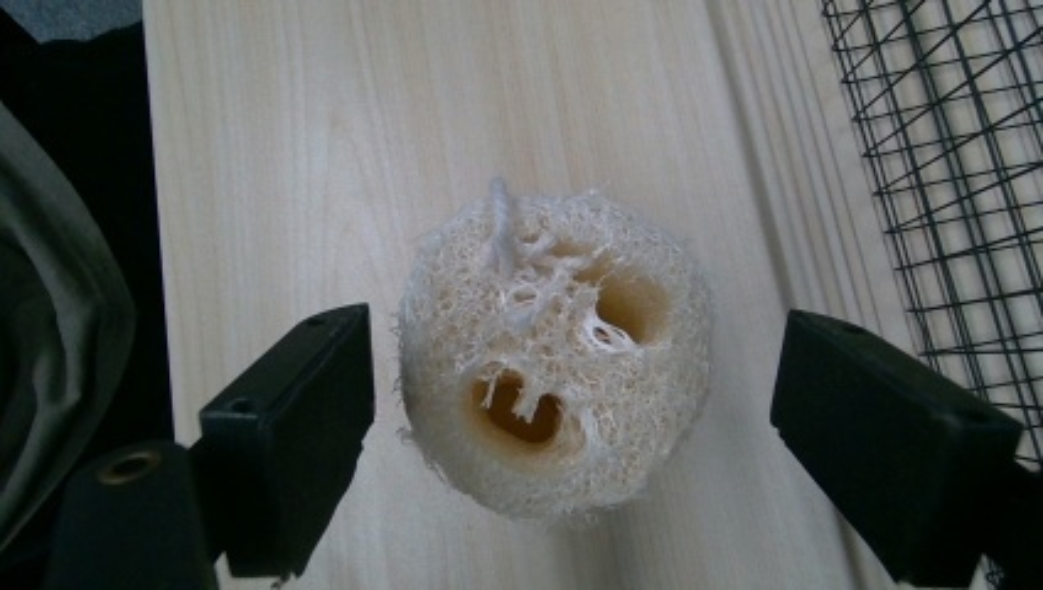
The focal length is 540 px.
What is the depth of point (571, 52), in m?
0.191
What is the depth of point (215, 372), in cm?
18.2
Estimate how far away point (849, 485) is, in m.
0.079
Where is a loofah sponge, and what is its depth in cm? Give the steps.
Pixel: (554, 310)
Opposite edges: (532, 518), (573, 196)
Size in pixels = √((573 - 532)² + (518 - 196)²) = 325 px
Real size ≈ 6.0 cm
Depth = focal length × real size / size in pixels = 540 × 6.0 / 325 = 10.0 cm
